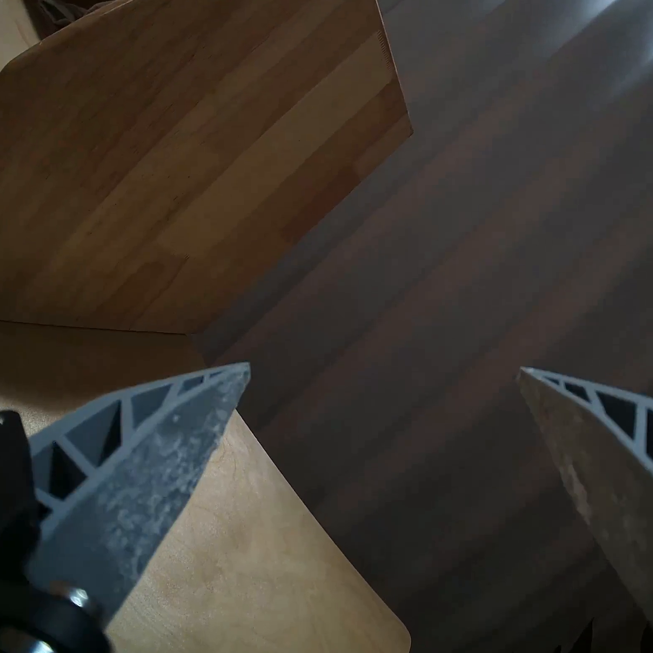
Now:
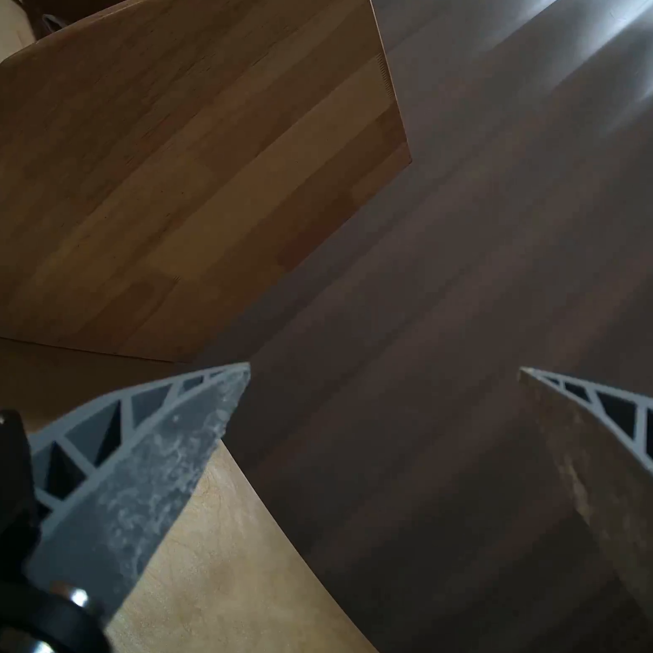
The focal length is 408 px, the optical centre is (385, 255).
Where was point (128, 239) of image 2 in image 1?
[139, 223]
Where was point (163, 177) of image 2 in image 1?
[170, 162]
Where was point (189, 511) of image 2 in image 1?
[207, 478]
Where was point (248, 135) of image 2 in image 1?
[251, 117]
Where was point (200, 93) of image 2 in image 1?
[202, 80]
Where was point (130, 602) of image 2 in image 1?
[152, 572]
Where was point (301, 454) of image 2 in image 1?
[308, 415]
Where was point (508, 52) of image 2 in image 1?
[511, 12]
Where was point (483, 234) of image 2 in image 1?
[485, 200]
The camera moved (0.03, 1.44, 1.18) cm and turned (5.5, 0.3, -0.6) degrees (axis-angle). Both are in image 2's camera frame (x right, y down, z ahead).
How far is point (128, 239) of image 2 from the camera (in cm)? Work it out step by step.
Match in image 1: (139, 223)
Lens distortion: too large to triangulate
Depth by eye ≈ 30.6 cm
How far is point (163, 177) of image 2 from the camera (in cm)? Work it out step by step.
Match in image 1: (170, 162)
Lens distortion: too large to triangulate
Depth by eye ≈ 28.9 cm
